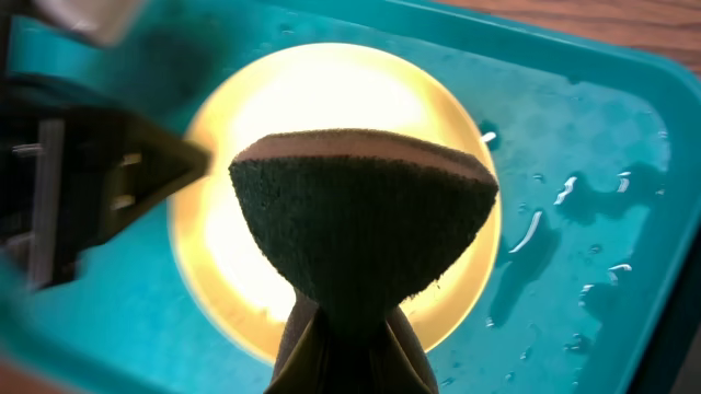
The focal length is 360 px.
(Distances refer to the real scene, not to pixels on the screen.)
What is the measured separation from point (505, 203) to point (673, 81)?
9.8 cm

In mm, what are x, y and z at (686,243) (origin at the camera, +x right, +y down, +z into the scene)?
(172, 24, 179)

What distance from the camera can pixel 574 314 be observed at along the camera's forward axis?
199 mm

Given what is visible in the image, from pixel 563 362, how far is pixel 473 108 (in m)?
0.155

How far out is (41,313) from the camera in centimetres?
27.3

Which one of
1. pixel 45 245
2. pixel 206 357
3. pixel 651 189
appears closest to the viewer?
pixel 45 245

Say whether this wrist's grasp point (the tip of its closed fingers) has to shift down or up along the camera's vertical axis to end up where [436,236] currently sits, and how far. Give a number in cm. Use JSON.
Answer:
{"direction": "up", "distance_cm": 2.7}

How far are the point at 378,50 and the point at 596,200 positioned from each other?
14.7 cm

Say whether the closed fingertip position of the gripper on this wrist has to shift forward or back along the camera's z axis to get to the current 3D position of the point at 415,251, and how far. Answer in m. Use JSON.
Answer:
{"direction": "back", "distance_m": 0.026}

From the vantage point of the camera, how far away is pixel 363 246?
2.66 inches

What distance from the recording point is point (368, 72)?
203 mm

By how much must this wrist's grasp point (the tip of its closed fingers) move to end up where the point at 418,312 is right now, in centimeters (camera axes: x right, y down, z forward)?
(4.3, 3.5, 11.7)

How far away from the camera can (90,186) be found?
0.143 m

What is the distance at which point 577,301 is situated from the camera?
0.198 metres

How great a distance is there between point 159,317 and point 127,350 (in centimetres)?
4.0

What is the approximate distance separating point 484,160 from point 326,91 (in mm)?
98

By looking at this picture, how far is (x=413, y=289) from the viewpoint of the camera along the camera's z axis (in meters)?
0.073

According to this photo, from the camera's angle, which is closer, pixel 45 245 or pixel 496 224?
pixel 45 245

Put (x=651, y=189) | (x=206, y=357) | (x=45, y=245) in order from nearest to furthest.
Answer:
(x=45, y=245)
(x=651, y=189)
(x=206, y=357)

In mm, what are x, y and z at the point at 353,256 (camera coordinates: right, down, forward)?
(1, 12, 69)

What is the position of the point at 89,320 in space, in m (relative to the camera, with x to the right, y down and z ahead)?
(-0.194, 0.094, 0.265)

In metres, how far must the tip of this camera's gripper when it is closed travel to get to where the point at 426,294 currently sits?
0.128

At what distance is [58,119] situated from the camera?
4.78 inches

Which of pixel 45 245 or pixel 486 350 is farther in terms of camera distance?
pixel 486 350

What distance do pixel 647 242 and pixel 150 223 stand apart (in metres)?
0.304

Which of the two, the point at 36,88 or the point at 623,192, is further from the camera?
the point at 623,192

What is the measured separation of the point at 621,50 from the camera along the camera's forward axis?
0.177 m
